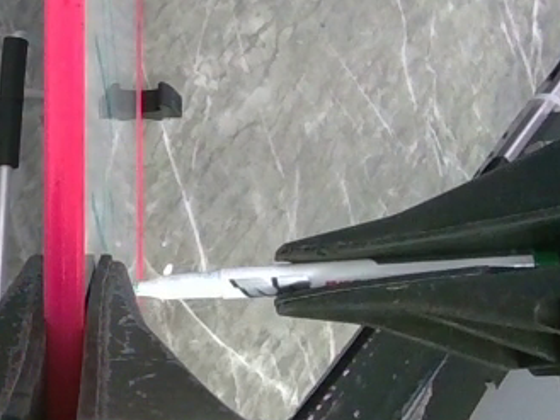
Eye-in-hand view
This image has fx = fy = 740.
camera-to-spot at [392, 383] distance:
21 inches
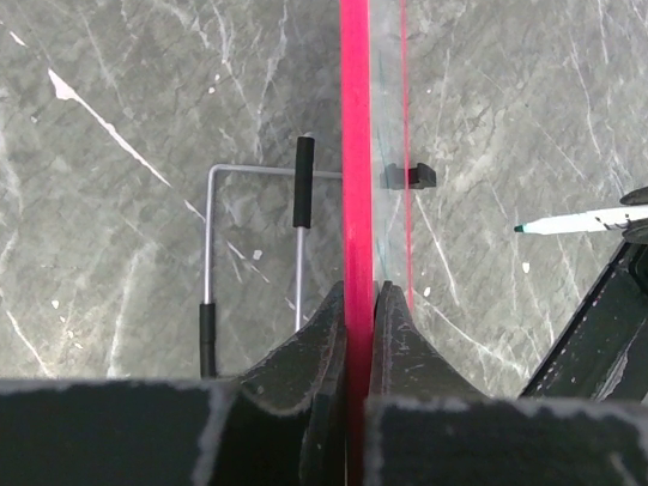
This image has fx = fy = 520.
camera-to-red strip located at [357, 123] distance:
4 inches
